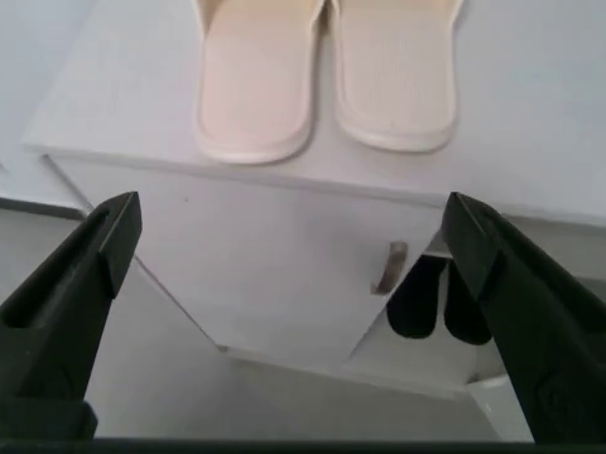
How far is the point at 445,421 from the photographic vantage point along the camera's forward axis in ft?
2.756

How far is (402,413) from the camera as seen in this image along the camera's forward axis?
0.838 m

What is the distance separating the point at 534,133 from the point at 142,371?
2.818 ft

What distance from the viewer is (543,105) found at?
0.294m

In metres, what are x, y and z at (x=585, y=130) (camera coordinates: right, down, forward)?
(0.182, -0.063, 0.282)

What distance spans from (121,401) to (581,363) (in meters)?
0.950

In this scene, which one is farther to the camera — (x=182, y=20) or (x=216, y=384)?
(x=216, y=384)

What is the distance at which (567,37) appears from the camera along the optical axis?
329mm

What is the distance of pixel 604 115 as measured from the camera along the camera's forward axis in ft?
0.947

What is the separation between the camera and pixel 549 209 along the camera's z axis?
249 mm

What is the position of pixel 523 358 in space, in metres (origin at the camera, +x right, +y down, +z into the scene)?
(0.049, 0.029, 0.096)

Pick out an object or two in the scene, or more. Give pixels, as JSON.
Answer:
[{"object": "small metal handle", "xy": [395, 267]}]

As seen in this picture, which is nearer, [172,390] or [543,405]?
[543,405]

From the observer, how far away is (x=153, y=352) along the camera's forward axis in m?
0.883

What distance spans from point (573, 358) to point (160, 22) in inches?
14.70

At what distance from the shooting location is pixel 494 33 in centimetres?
33.1

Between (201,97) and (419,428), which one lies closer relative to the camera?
(201,97)

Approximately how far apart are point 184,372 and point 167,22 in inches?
28.78
